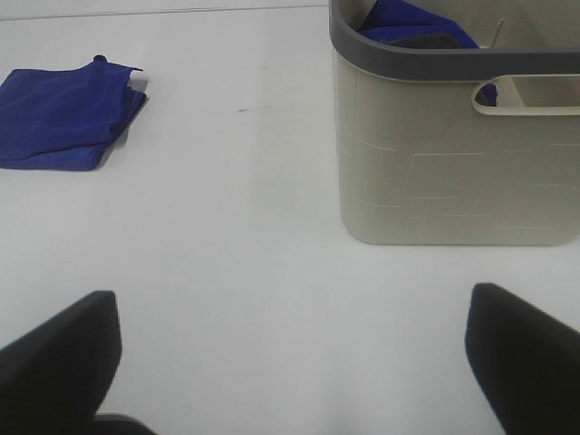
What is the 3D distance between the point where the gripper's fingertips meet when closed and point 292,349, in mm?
260

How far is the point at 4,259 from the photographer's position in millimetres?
431

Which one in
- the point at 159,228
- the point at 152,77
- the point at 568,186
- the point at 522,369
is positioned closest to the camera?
the point at 522,369

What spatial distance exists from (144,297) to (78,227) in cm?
11.3

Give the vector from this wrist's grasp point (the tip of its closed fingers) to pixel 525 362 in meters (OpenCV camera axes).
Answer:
(0.049, 0.002, -0.025)

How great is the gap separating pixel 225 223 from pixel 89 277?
0.13 m

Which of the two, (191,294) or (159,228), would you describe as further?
(159,228)

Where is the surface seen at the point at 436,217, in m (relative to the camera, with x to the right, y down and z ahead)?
(0.122, 0.013, 0.379)

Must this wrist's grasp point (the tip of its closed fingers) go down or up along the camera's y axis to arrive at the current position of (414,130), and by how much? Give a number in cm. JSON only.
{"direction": "up", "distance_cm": 7.8}

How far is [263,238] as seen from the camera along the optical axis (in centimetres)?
43.4

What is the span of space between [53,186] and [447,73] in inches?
16.40

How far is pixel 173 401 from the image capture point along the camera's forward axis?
0.34 meters

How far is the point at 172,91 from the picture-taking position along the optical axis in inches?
22.91

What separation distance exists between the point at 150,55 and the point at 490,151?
492 millimetres

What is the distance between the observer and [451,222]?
383mm

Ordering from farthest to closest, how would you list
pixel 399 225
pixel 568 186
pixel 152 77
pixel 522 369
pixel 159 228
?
pixel 152 77 > pixel 159 228 > pixel 399 225 > pixel 568 186 > pixel 522 369

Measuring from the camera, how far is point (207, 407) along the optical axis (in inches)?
13.40

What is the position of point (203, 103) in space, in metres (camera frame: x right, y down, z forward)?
(-0.108, -0.122, 0.564)

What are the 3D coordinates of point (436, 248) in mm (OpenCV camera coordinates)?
(135, 43, 420)

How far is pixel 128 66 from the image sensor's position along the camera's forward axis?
0.62 m

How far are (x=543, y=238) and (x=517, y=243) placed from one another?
0.02 metres

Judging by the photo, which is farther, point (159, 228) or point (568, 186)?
point (159, 228)

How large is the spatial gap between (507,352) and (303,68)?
0.55 m

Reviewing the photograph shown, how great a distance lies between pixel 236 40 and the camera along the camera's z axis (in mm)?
651

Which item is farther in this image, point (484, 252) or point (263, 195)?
point (263, 195)

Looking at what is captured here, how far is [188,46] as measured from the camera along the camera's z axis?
2.113 feet

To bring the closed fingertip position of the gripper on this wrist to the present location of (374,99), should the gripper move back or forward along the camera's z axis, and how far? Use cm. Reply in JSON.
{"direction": "forward", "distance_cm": 15.9}
